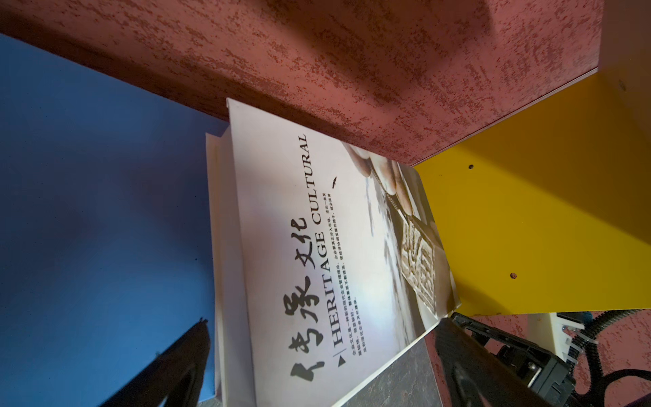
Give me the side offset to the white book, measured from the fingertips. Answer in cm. right: 0.8 centimetres
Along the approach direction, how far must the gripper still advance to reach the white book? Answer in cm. 4.8 centimetres
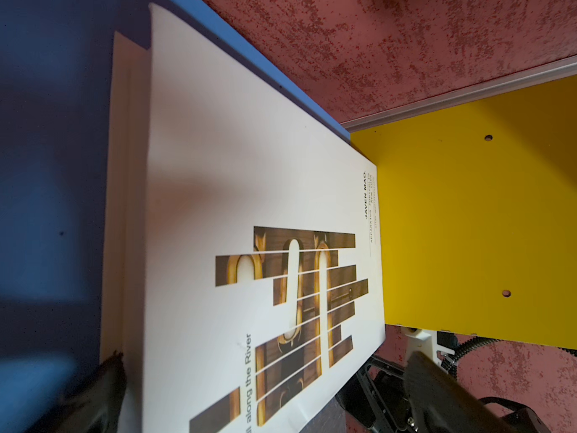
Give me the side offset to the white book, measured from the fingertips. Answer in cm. left: 0.7 centimetres
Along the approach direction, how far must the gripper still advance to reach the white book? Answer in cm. 5.2 centimetres
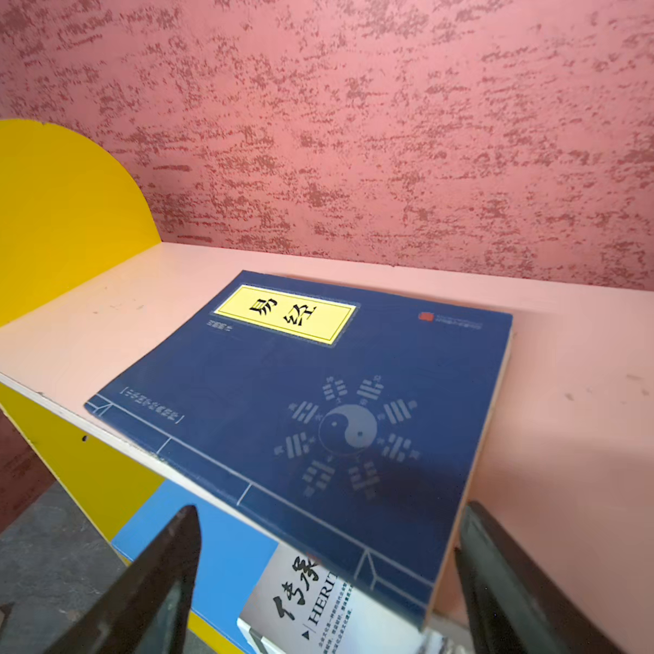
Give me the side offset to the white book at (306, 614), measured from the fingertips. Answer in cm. left: 1.5 centimetres
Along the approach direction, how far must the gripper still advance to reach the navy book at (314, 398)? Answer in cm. 7.1 centimetres
